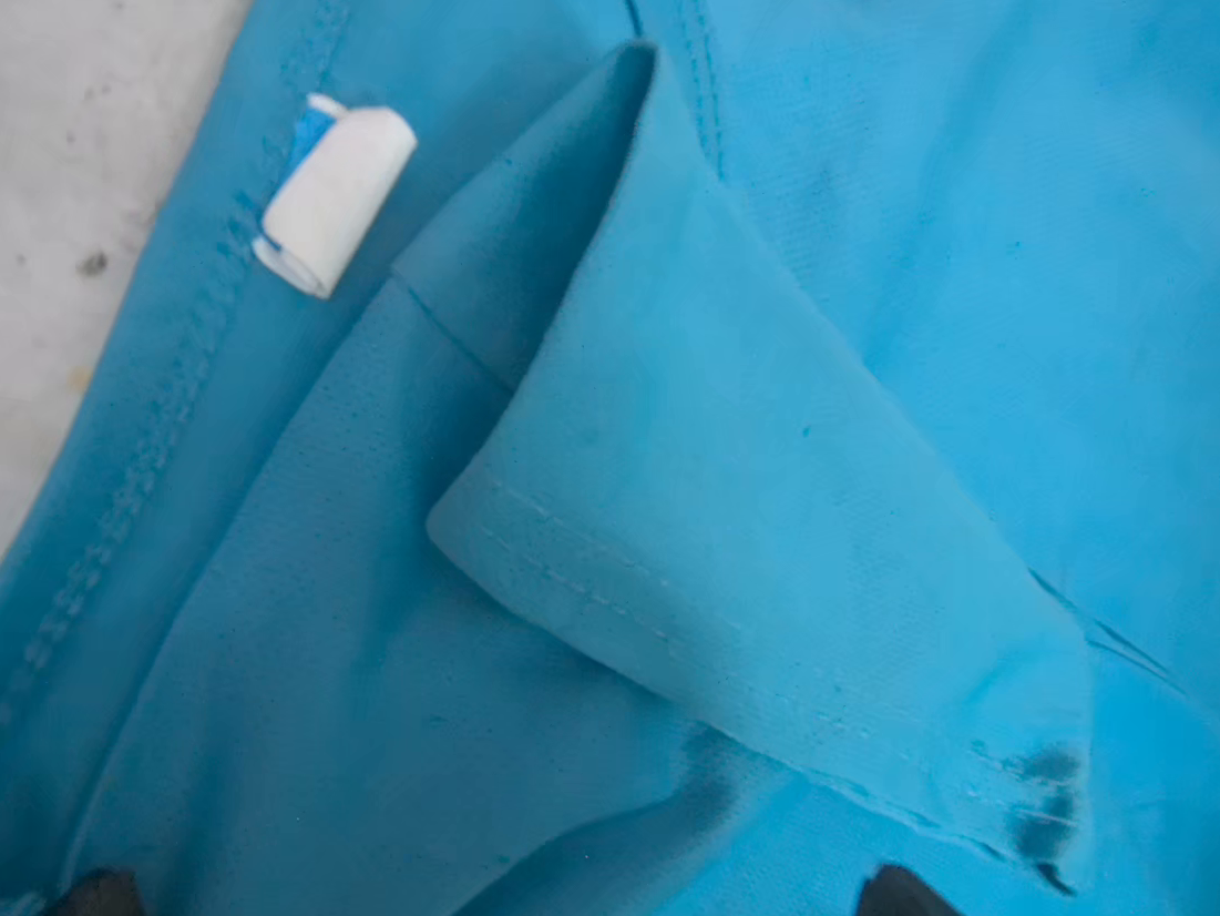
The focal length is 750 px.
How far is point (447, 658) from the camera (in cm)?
11.7
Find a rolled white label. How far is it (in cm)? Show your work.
Position in the image: (340, 196)
Opposite edges: (298, 289), (367, 108)
Size in pixels = √((367 − 298)² + (289 − 108)²) = 194 px
Physical size ≈ 2.8 cm
Depth = focal length × physical size ÷ size in pixels = 750 × 2.8 ÷ 194 = 10.8 cm
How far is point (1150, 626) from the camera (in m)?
0.20
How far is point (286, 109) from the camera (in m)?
0.11
